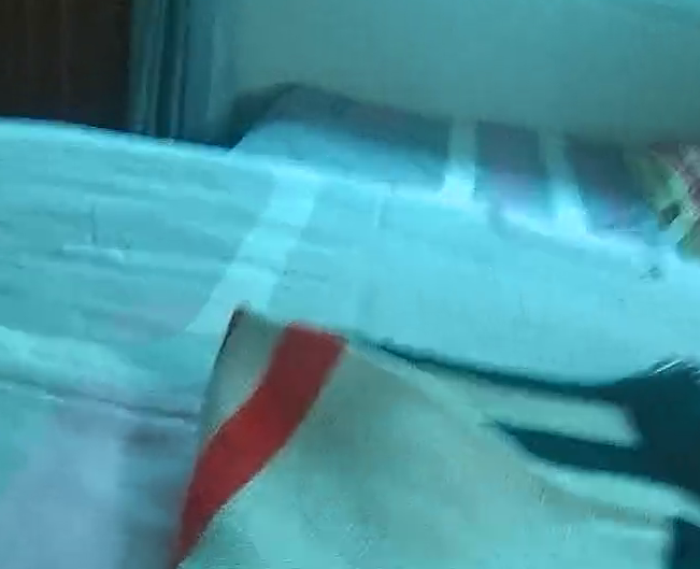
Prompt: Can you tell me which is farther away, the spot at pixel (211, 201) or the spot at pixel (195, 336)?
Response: The spot at pixel (211, 201).

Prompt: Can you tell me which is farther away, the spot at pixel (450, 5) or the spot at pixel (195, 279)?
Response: The spot at pixel (450, 5).

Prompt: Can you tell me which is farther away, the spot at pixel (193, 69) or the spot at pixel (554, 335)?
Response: The spot at pixel (193, 69).

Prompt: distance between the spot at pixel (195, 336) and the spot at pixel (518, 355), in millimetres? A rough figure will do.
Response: 121 mm.

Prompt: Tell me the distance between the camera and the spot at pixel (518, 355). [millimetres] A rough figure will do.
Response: 302 mm.

